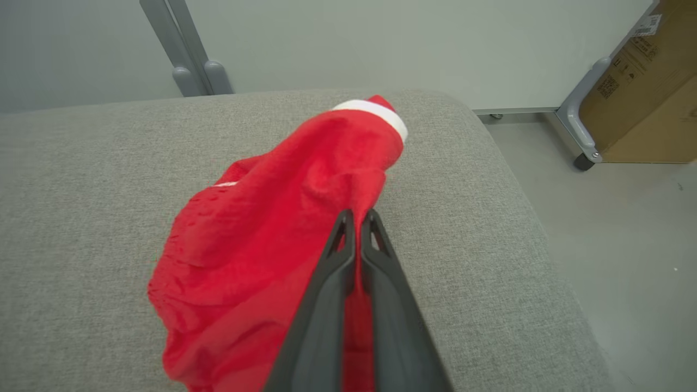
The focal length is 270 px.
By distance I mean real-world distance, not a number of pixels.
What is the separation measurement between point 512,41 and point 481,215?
0.53m

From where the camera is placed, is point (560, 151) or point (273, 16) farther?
point (560, 151)

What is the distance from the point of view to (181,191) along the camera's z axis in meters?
0.22

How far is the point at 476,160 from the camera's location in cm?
27.8

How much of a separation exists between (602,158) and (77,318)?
1.04 m

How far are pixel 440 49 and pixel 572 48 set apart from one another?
1.062 ft

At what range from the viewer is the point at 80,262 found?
186 millimetres

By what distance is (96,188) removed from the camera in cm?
22.0

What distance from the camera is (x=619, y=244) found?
0.60 metres

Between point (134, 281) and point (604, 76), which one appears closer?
point (134, 281)

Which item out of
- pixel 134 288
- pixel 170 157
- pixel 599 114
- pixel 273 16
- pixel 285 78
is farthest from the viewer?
pixel 599 114

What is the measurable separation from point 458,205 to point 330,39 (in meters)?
0.44

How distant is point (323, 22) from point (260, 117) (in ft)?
1.04

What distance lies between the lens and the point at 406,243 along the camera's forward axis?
0.22 m

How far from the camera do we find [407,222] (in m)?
0.23

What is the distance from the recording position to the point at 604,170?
0.71 meters

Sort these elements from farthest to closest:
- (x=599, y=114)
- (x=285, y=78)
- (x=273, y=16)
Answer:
1. (x=599, y=114)
2. (x=285, y=78)
3. (x=273, y=16)

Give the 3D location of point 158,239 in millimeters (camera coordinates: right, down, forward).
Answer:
(-143, 34, 199)

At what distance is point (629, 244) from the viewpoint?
59.6 centimetres

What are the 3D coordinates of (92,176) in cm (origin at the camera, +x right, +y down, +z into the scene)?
(-22.3, -1.6, 22.7)

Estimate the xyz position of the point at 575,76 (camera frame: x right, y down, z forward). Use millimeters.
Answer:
(580, -301, 662)

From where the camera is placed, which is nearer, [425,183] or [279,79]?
[425,183]

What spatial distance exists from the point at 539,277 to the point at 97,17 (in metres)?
0.70
